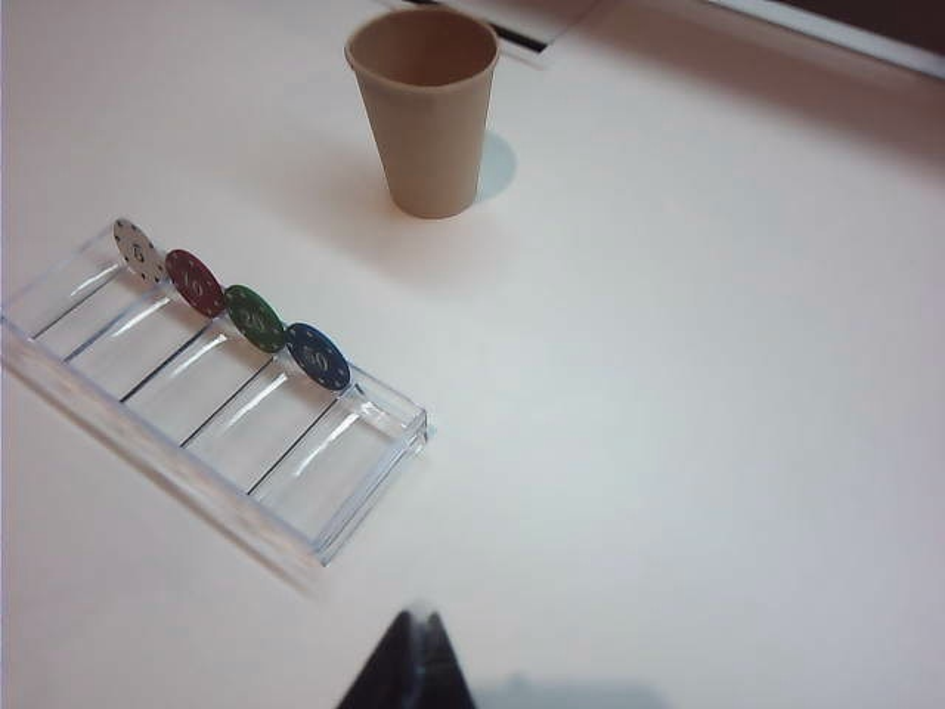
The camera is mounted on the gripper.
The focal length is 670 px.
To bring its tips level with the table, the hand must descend 18.0 cm.
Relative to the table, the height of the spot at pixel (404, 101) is 8.5 cm.
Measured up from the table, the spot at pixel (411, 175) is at 3.3 cm.
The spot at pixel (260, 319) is 2.7 cm above the table.
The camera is 28.0 cm above the table.
